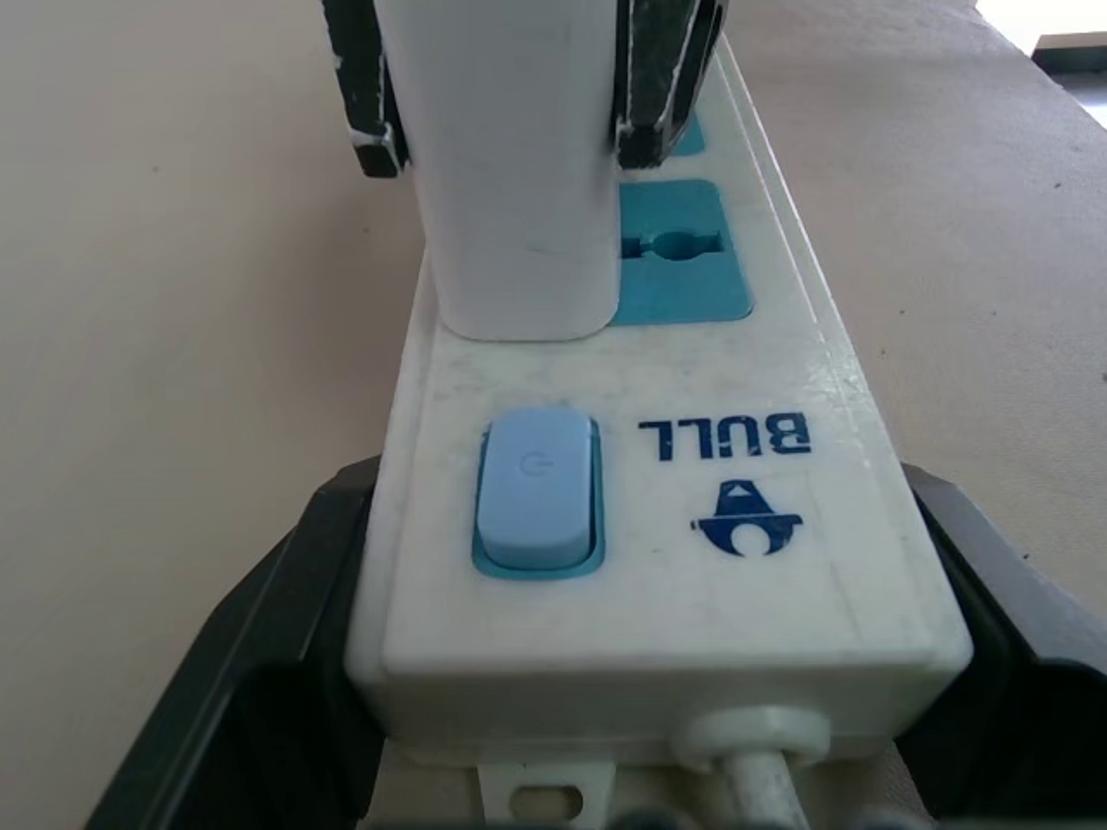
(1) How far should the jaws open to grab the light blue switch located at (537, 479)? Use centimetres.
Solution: 1.1 cm
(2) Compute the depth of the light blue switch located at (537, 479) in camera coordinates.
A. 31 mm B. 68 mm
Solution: B
